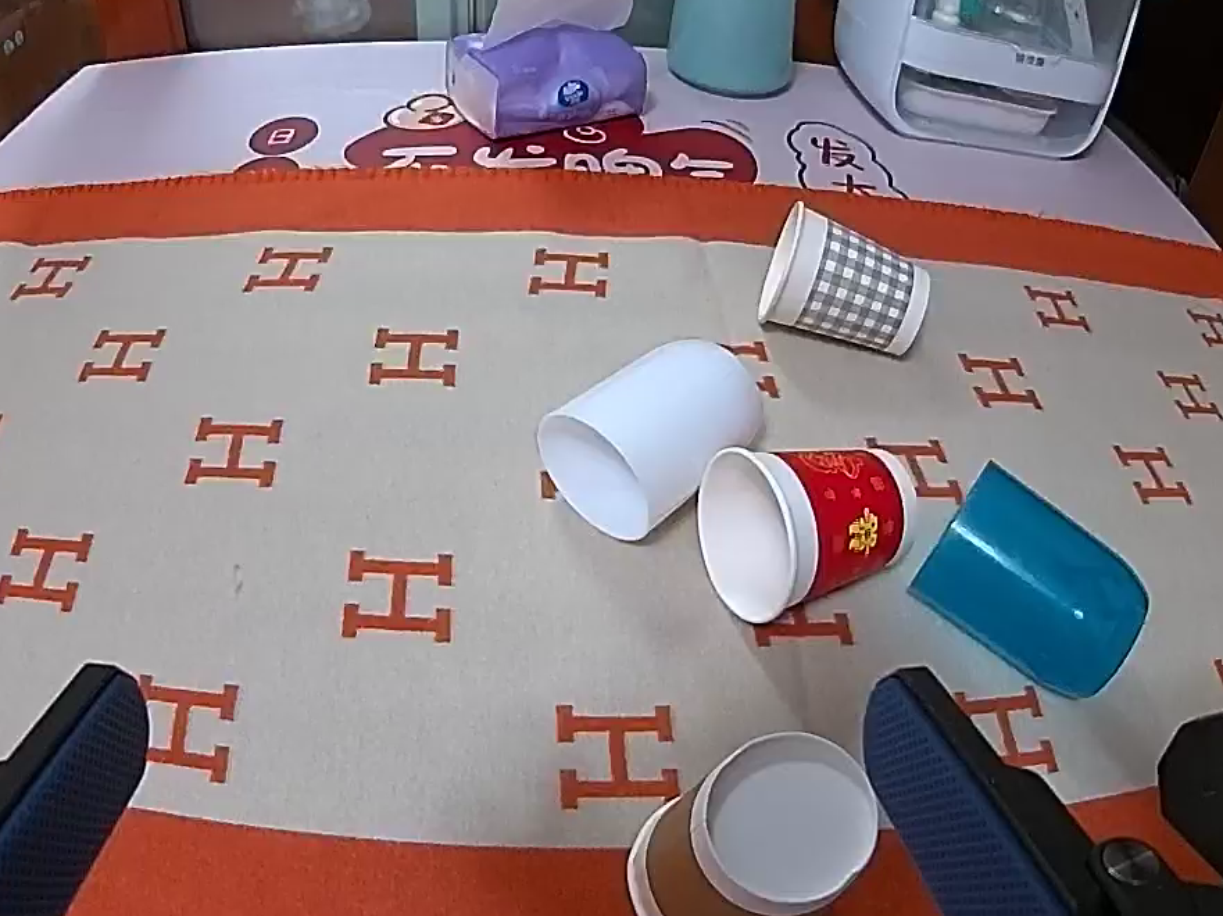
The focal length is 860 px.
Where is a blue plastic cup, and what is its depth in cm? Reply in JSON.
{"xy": [1012, 572], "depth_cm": 30.3}
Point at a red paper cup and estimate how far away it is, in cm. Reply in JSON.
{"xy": [796, 529], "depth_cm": 30.1}
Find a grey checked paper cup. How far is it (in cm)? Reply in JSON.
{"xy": [834, 285], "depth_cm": 42.4}
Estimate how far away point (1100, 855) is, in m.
0.063
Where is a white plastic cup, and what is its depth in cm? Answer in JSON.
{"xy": [626, 453], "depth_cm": 33.8}
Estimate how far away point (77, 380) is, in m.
0.446
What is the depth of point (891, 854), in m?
0.272
